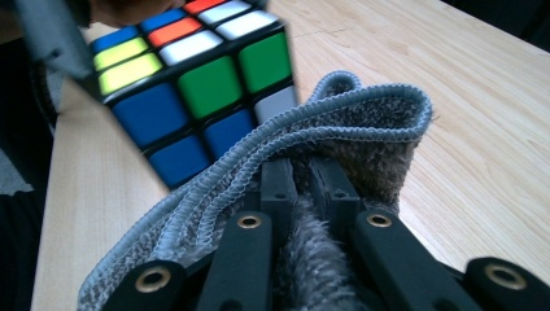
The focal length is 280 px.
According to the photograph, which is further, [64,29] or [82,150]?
[82,150]

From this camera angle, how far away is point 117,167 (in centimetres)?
24.1

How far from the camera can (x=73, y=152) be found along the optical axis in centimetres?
25.1

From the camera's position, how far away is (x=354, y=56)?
0.366 meters

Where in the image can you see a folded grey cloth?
(363, 130)

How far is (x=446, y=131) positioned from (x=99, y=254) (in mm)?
315

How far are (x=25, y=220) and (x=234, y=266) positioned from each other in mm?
329

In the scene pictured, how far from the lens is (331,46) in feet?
1.259

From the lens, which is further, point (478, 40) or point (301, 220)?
point (478, 40)

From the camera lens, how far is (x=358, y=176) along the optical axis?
105 mm

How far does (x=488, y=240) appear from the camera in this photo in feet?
0.663

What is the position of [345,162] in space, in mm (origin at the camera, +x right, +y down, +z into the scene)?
(26, 3, 102)

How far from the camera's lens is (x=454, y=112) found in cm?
29.6

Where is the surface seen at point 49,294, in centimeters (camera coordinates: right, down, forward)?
(-13.9, 8.7, 17.4)

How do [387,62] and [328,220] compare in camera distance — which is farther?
[387,62]

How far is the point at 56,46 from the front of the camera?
83mm

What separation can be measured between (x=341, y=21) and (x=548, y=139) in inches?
11.73
